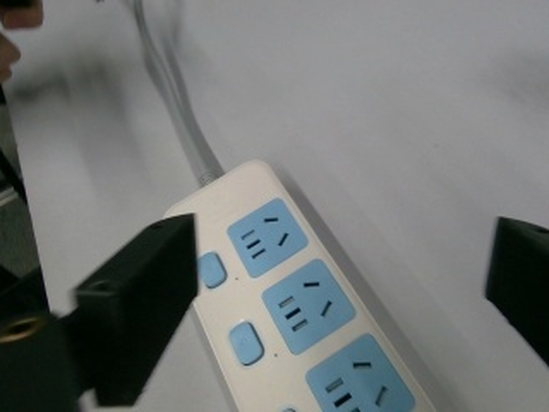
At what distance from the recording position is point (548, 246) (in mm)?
74

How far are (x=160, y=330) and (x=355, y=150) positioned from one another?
186 millimetres

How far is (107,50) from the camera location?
0.363 m

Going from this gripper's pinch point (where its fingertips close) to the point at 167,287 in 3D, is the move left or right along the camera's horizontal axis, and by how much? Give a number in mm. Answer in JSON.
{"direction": "left", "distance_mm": 42}

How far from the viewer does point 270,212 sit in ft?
0.657

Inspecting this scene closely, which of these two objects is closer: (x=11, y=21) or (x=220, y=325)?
(x=220, y=325)

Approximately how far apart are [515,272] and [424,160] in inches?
5.98

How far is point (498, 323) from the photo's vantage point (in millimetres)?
172

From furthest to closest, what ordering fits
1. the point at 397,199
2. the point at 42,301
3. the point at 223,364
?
the point at 42,301 > the point at 397,199 > the point at 223,364

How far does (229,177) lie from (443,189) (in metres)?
0.126

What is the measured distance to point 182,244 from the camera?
0.308ft

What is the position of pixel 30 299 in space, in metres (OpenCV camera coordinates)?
(-0.244, 0.094, 0.391)

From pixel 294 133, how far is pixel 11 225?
133.4 cm

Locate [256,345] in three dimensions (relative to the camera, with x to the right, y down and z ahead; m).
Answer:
(-0.008, 0.063, 0.169)

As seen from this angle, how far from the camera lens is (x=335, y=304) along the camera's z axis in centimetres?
16.8

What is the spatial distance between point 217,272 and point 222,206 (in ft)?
0.124

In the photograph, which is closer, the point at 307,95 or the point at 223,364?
the point at 223,364

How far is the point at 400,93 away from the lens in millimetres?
252

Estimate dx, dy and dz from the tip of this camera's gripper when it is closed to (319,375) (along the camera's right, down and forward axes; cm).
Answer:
(0.1, 6.3, 4.5)

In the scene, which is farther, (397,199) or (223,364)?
(397,199)

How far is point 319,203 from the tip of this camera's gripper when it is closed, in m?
0.118

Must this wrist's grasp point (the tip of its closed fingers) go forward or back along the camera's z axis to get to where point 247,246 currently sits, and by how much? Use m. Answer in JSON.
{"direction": "forward", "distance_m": 0.083}

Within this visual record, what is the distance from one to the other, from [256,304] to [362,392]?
0.199ft

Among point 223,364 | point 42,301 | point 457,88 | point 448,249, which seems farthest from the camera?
point 42,301

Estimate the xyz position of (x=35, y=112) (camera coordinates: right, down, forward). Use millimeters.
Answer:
(-209, -82, 342)

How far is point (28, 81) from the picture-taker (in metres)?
0.369

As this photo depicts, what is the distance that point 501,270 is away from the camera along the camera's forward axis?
8.7cm
